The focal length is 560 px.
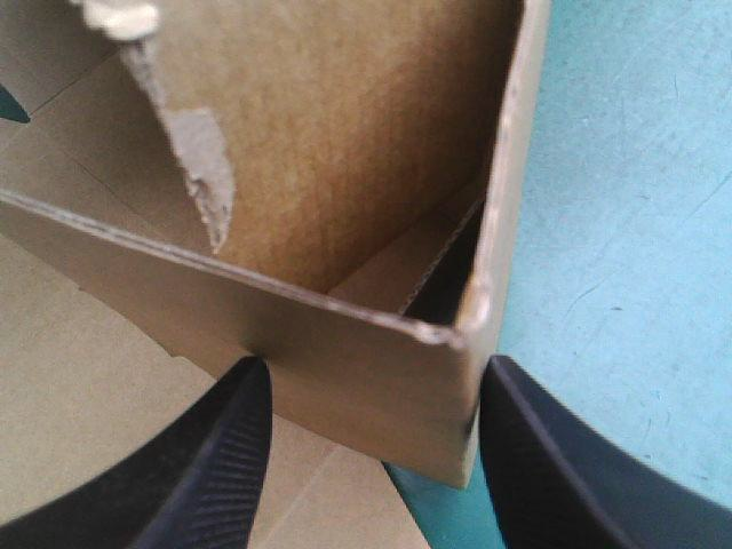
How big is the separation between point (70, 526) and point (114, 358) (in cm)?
22.1

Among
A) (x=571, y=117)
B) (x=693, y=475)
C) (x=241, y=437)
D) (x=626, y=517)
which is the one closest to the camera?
(x=626, y=517)

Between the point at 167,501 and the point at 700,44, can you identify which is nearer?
the point at 167,501

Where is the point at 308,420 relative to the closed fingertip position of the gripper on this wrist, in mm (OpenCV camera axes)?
(-22, 32, 88)

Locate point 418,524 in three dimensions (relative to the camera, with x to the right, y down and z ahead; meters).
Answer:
(0.021, 0.107, 0.220)

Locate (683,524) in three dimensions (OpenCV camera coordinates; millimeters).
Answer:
(35, 31, 63)

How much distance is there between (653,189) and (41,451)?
30.0 centimetres

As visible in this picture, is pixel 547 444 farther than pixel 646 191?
No

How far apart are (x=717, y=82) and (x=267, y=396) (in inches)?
10.69

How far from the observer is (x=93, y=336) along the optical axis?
10.75 inches

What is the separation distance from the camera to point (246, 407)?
0.331 feet

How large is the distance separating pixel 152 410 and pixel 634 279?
219mm

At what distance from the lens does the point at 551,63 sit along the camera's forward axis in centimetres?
29.5

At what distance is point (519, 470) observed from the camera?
94 millimetres

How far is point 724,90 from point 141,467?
300 mm

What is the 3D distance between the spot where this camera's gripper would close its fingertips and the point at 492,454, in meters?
0.028

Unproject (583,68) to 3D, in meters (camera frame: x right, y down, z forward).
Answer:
(0.112, -0.092, 0.291)

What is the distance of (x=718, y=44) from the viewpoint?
0.930ft

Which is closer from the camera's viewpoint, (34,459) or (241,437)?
(241,437)

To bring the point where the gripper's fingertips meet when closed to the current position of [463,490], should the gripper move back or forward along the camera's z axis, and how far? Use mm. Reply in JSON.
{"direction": "forward", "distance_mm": 98}

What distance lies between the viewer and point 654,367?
230 millimetres

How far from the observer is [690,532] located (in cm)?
6.1

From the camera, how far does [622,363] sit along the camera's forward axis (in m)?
0.232

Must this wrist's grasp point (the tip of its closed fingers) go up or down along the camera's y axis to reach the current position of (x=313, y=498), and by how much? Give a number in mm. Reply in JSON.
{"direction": "down", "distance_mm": 69}

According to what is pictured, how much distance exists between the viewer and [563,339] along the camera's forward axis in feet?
0.786

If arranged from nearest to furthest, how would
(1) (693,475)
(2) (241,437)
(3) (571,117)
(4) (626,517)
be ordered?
(4) (626,517) → (2) (241,437) → (1) (693,475) → (3) (571,117)

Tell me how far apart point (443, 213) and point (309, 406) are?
4.78 inches
